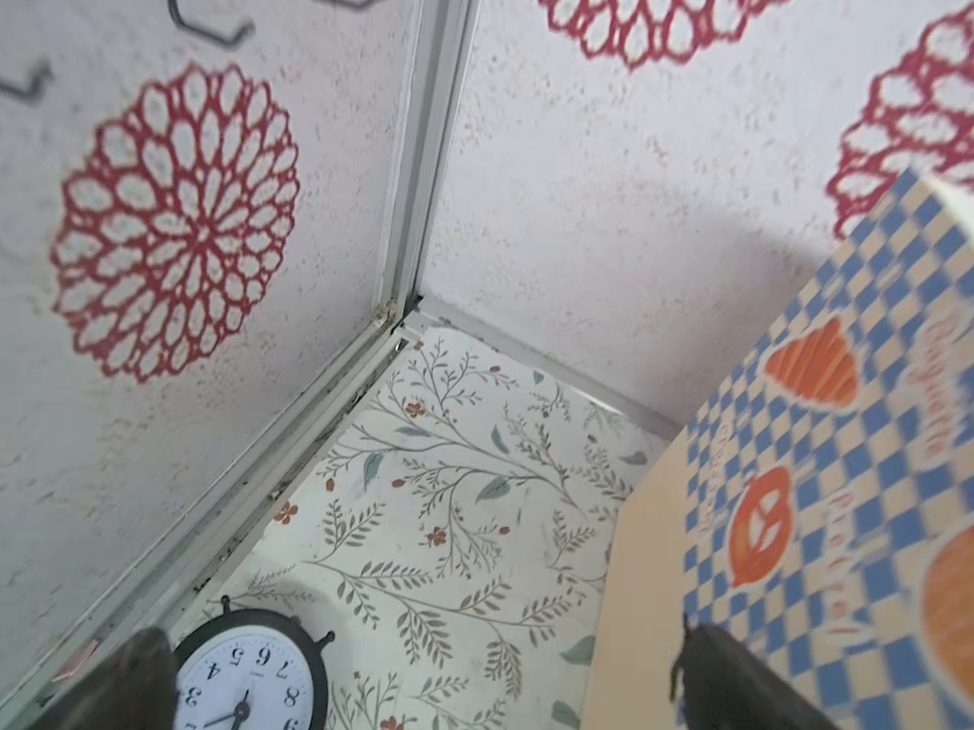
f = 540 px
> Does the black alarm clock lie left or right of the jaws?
left
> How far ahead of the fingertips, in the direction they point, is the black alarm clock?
Still 11.3 cm.
